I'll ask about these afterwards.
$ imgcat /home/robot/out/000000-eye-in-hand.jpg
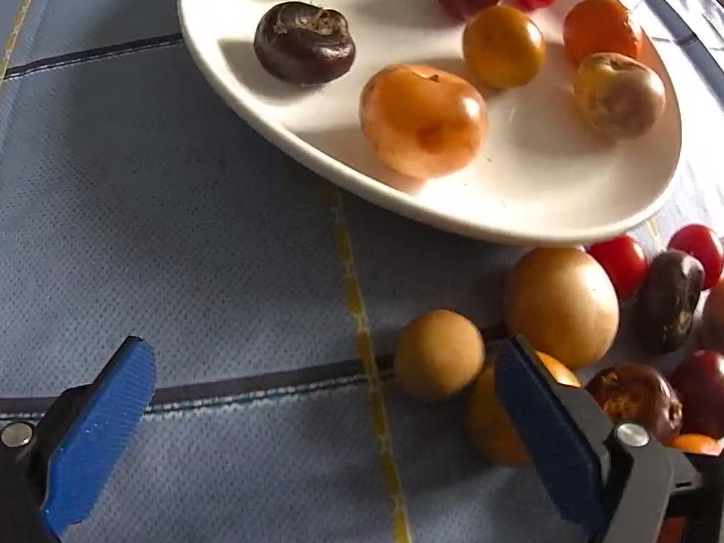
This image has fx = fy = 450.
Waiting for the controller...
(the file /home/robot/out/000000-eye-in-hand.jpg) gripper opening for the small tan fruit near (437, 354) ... 2.9 cm.
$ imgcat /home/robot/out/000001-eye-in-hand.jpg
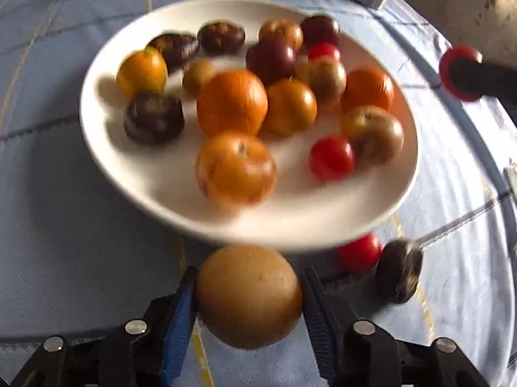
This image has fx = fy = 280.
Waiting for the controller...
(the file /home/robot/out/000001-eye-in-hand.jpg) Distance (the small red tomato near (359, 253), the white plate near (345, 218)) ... 2.2 cm.
